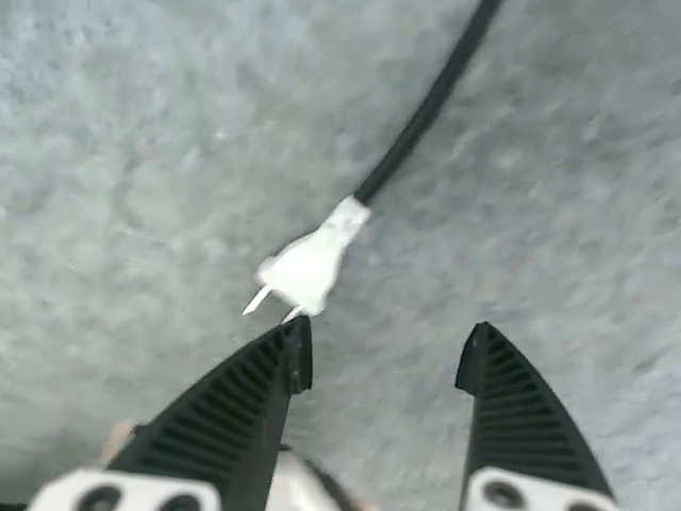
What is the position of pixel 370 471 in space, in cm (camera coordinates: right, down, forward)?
(0.8, 9.0, 20.1)

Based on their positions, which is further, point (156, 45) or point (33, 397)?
point (33, 397)

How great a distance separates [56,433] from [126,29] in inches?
6.22

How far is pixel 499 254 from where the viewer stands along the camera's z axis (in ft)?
0.54

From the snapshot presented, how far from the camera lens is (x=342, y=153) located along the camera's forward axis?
6.01 inches

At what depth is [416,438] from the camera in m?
0.19

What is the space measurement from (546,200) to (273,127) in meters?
0.09

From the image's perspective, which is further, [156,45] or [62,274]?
[62,274]

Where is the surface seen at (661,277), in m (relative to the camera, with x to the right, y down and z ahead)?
(0.109, 0.008, 0.169)

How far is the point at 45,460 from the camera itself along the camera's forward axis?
0.658 feet

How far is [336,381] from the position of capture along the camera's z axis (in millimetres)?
184

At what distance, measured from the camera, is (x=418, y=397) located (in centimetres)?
18.6

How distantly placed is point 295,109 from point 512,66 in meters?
0.07

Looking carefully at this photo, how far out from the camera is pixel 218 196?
15.7cm

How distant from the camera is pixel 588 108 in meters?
0.15

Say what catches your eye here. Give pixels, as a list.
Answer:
- black plug cord [426, 106]

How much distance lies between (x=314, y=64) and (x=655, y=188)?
4.60 inches

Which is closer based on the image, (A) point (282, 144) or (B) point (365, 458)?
(A) point (282, 144)
